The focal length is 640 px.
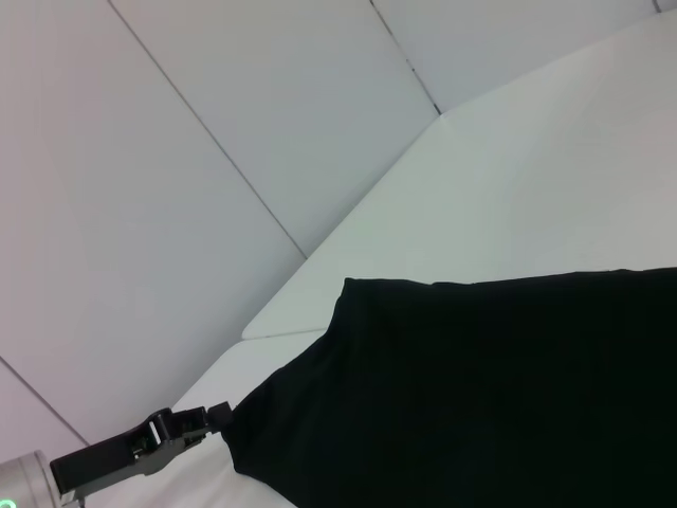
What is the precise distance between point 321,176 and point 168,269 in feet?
0.943

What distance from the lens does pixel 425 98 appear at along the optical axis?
3.759 ft

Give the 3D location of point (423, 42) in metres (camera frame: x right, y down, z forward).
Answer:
(0.131, -0.356, 1.077)

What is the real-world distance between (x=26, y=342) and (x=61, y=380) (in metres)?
0.061

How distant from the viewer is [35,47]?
0.792m

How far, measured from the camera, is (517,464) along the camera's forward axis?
13.72 inches

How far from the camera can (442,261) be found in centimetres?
64.1

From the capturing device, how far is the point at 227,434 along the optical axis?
571 mm

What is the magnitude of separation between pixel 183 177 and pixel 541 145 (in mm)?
472

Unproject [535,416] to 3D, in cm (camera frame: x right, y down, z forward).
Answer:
(10.9, 9.2, 37.0)

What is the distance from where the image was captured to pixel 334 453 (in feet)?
1.534

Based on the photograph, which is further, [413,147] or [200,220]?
[413,147]

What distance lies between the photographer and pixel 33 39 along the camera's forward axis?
31.19 inches

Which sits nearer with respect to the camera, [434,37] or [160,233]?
[160,233]

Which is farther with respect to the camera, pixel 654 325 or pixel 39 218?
pixel 39 218

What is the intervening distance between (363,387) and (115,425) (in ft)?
1.426

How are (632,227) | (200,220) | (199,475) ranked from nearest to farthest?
(632,227) → (199,475) → (200,220)

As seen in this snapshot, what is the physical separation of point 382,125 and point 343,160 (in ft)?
0.348

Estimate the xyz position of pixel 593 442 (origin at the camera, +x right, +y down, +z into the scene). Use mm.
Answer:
(126, 95, 328)

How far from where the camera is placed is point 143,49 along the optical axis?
87.0 centimetres

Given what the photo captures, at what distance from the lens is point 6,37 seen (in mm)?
775

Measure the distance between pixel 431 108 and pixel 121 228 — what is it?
59.2cm

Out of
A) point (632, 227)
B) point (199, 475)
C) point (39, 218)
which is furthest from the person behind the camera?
point (39, 218)
